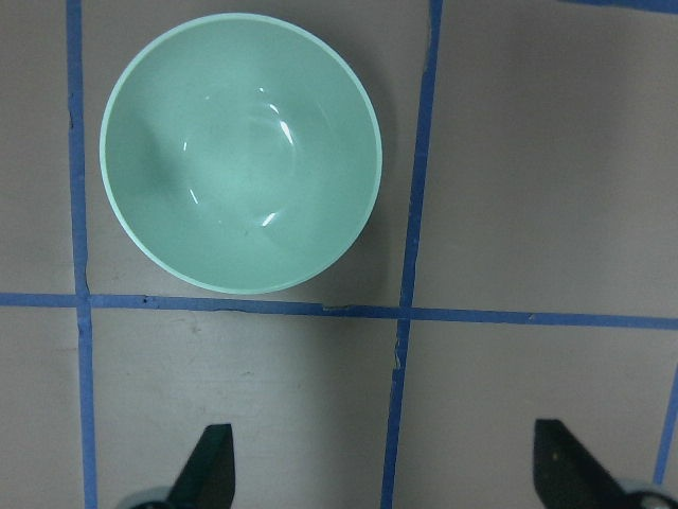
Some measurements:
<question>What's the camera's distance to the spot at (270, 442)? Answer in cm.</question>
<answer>39.6 centimetres.</answer>
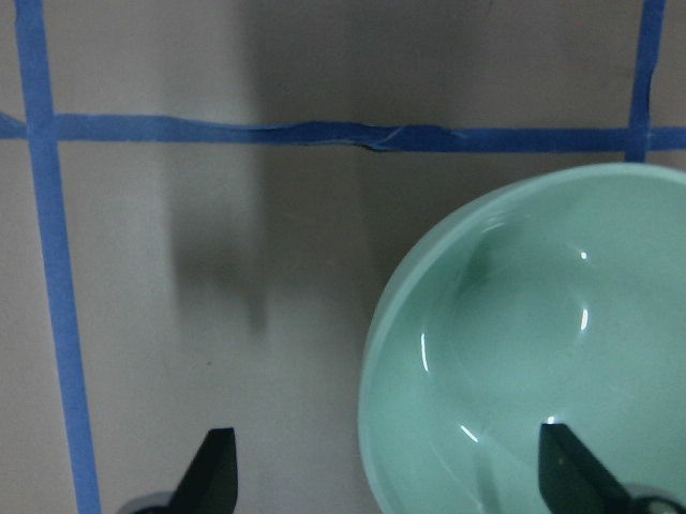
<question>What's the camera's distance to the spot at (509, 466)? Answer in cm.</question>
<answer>21.1 centimetres.</answer>
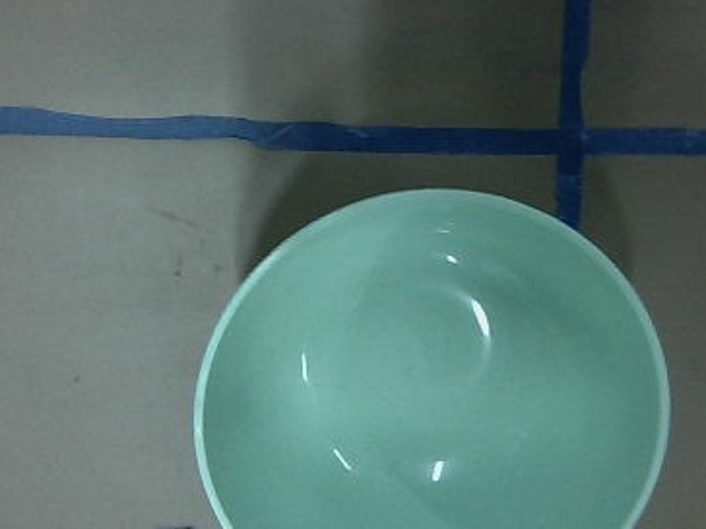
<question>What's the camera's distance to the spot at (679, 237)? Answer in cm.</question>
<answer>34.4 centimetres.</answer>
